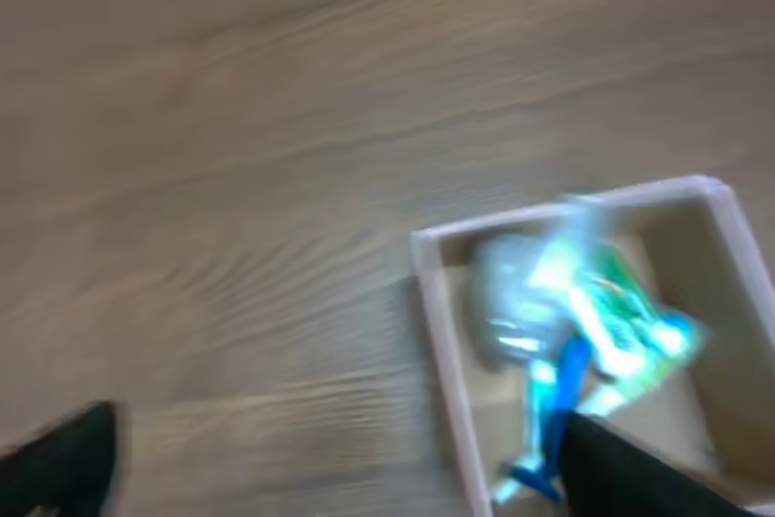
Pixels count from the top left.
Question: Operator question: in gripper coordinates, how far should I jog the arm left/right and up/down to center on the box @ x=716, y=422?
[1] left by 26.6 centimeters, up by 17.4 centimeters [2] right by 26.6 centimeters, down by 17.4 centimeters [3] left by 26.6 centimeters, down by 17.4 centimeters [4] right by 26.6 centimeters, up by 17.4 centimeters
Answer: [2] right by 26.6 centimeters, down by 17.4 centimeters

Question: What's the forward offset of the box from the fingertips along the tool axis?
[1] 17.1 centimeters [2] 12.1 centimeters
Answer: [1] 17.1 centimeters

